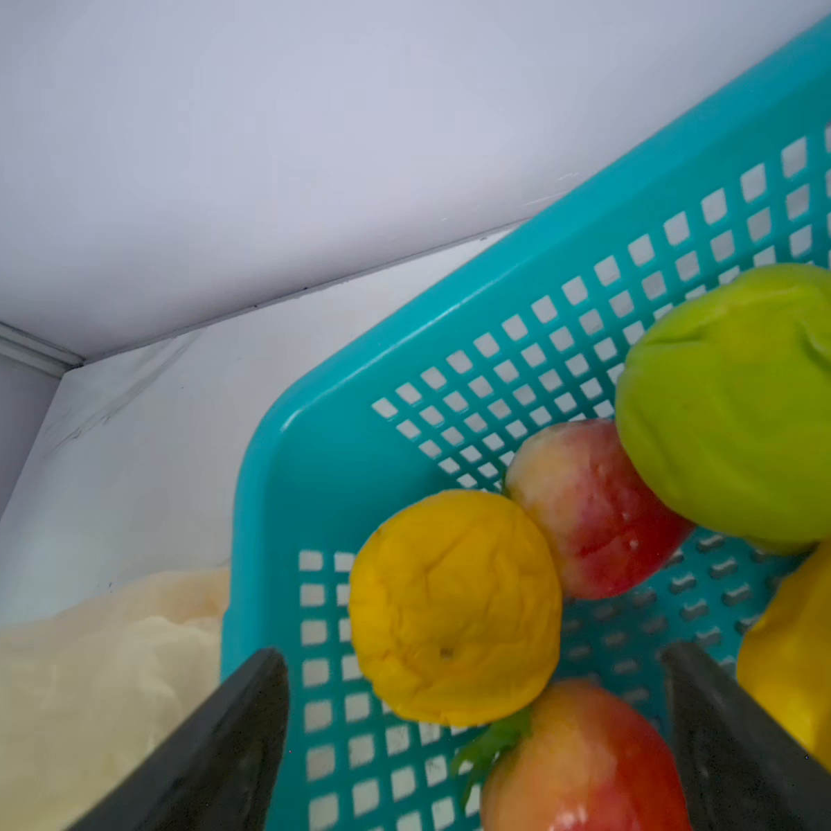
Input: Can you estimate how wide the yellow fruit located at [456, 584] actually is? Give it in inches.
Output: Looks like 2.5 inches.
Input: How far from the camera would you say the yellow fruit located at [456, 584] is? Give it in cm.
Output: Approximately 12.8 centimeters.
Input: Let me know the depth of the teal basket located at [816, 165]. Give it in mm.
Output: I'd estimate 122 millimeters.
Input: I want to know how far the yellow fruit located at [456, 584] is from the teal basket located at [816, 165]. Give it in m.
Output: 0.141 meters or so.
